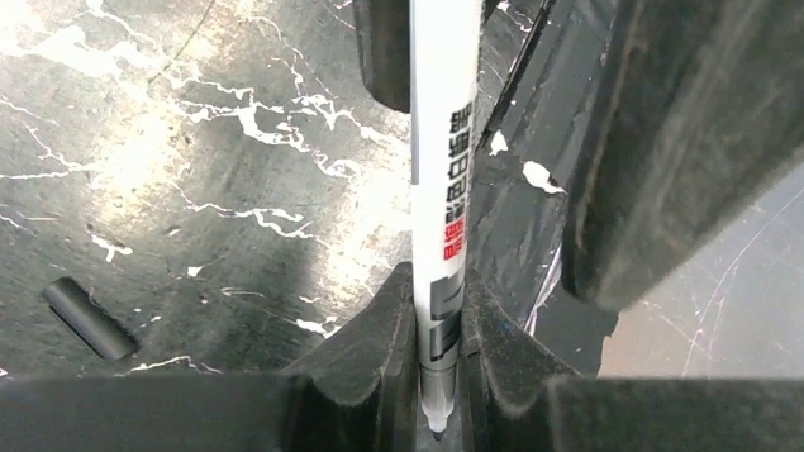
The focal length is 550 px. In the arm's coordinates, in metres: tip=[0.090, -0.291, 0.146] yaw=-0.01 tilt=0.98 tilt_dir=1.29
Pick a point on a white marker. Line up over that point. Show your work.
White marker: pixel (446, 94)
Going straight down, the gripper lands at: (346, 260)
Error right in the image ≈ -0.024 m, ignoring height (the point only appears right of the landing spot because of the viewpoint)
Error up in the image ≈ 0.031 m
Image right, in the arm's axes = (cos(yaw), sin(yaw)) = (cos(-0.01), sin(-0.01)) = (1.000, -0.010)
Image up, in the arm's axes = (-sin(yaw), cos(yaw)) = (0.010, 1.000)
Move = error right · image right + error up · image up = -0.024 · (1.000, -0.010) + 0.031 · (0.010, 1.000) = (-0.024, 0.031) m
New position = tip + move = (0.090, -0.291) + (-0.024, 0.031) = (0.066, -0.260) m
Length of the move = √((-0.024)² + 0.031²) = 0.039 m
Lined up already (within 0.02 m)? 0.039 ≥ 0.02, so no
